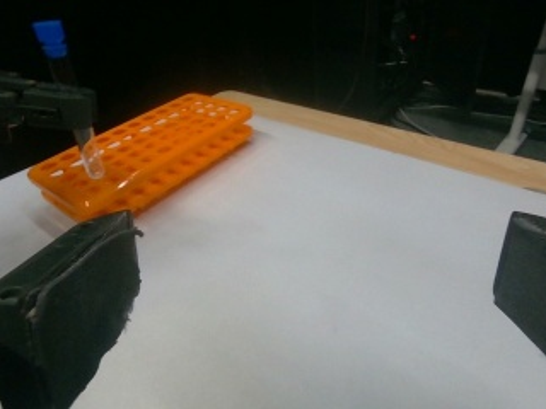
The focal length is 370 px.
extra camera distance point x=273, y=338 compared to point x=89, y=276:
0.192 metres
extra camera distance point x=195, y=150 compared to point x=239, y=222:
0.055 metres
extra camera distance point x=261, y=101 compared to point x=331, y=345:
0.411 metres
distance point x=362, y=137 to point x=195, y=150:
0.238 metres
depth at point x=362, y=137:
0.521 metres
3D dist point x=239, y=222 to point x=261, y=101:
0.358 metres
